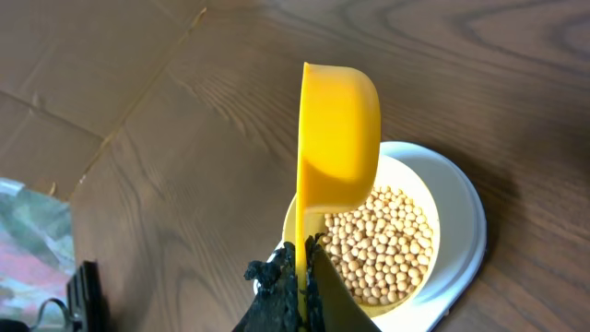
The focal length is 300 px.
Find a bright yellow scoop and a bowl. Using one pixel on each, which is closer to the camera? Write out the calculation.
Bright yellow scoop: at (338, 111), depth ≈ 10.3 cm
Bowl: at (396, 175), depth ≈ 23.6 cm
Compare the depths: 10.3 < 23.6
Answer: bright yellow scoop
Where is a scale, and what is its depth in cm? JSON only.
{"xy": [417, 317], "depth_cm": 21.9}
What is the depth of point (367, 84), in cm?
11.3
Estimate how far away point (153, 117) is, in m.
0.730
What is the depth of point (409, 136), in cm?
31.0
